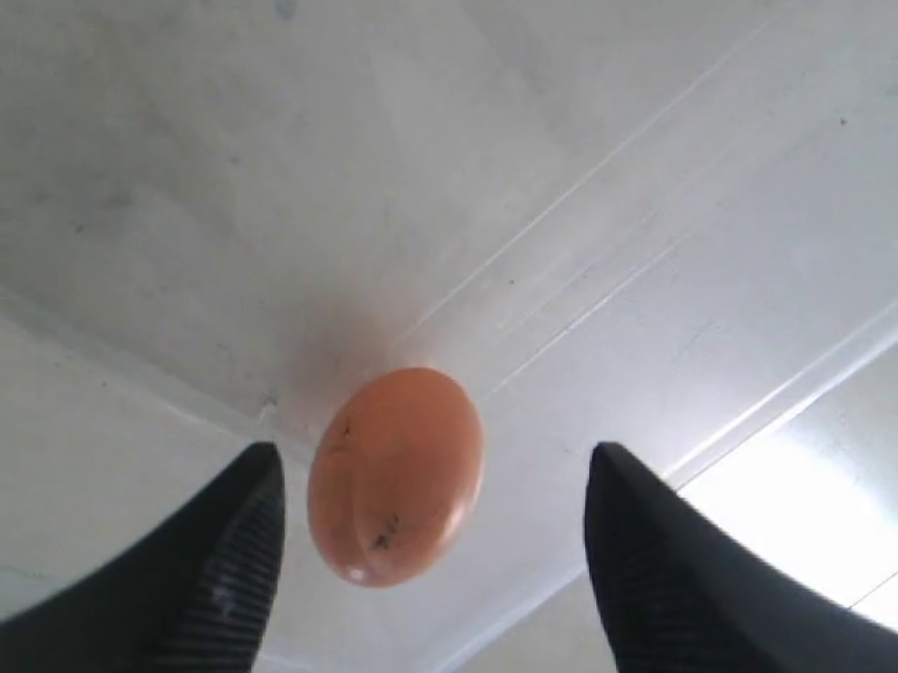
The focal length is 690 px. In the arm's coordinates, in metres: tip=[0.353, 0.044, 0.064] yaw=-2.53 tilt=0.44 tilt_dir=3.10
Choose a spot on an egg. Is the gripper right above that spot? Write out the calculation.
Egg: at (399, 476)
Going straight down, the gripper lands at: (347, 286)
Error right in the image ≈ 0.002 m
Error up in the image ≈ -0.029 m
Image right, in the arm's axes = (cos(yaw), sin(yaw)) = (cos(-2.53), sin(-2.53)) = (-0.819, -0.574)
Image up, in the arm's axes = (-sin(yaw), cos(yaw)) = (0.574, -0.819)
Move = error right × image right + error up × image up = 0.002 × (-0.819, -0.574) + (-0.029) × (0.574, -0.819) = (-0.018, 0.023) m
New position = tip + move = (0.353, 0.044) + (-0.018, 0.023) = (0.335, 0.067) m
Length of the move = √((-0.018)² + 0.023²) = 0.029 m
Lined up (within 0.02 m)? 0.029 ≥ 0.02, so no
